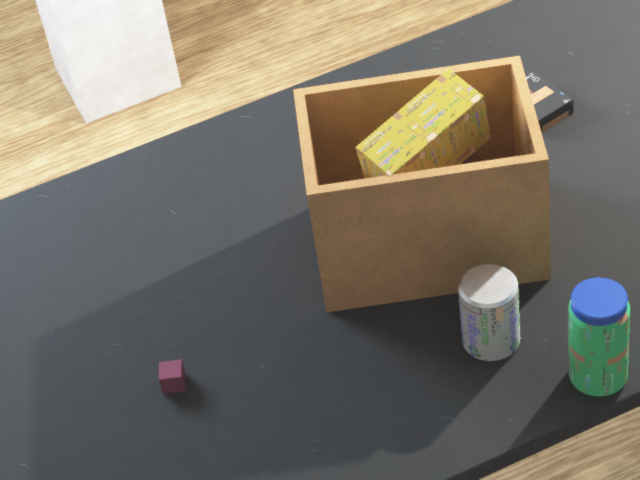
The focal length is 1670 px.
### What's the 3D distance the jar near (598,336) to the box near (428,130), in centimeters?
33

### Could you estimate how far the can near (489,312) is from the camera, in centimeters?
204

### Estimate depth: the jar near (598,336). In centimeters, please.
197

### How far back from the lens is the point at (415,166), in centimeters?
208

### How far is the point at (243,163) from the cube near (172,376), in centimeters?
42

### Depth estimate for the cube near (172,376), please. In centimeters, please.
212

